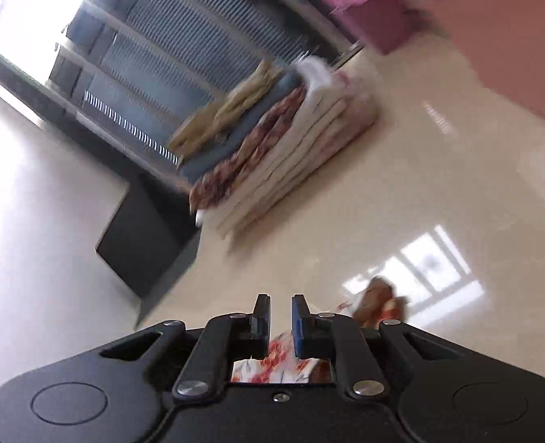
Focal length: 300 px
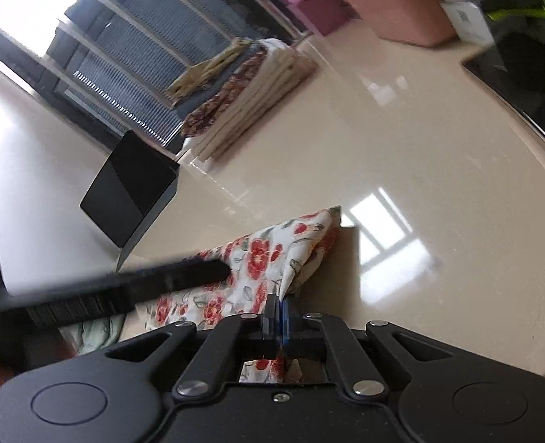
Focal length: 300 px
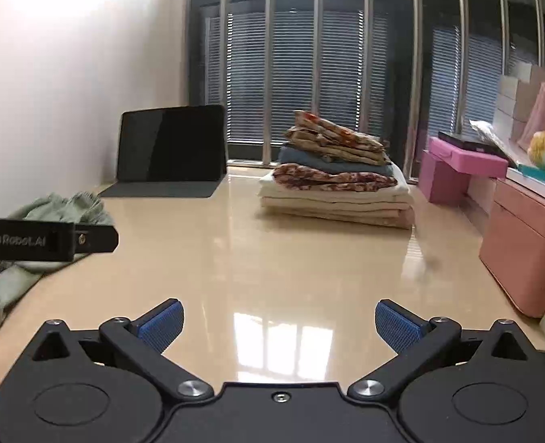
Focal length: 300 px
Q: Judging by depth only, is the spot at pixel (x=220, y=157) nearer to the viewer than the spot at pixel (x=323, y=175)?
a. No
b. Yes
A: a. No
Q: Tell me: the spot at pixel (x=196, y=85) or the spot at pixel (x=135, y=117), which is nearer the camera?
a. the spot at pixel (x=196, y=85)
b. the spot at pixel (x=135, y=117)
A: b. the spot at pixel (x=135, y=117)
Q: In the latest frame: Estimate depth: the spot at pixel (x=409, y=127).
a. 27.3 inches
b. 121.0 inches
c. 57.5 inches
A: a. 27.3 inches
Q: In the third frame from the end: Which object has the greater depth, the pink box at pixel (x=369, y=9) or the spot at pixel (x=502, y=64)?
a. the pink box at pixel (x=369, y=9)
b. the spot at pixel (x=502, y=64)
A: a. the pink box at pixel (x=369, y=9)
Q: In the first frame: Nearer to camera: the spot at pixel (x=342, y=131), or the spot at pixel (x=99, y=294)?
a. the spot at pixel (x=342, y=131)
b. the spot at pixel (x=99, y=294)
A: a. the spot at pixel (x=342, y=131)
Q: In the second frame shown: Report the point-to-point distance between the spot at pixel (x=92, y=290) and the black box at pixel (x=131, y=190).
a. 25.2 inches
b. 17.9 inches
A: a. 25.2 inches
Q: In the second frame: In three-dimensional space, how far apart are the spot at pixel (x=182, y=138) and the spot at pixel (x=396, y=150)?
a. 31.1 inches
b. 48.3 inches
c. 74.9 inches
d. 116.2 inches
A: a. 31.1 inches
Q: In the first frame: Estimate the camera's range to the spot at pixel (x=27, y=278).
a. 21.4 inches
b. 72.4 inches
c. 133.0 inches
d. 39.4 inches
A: a. 21.4 inches
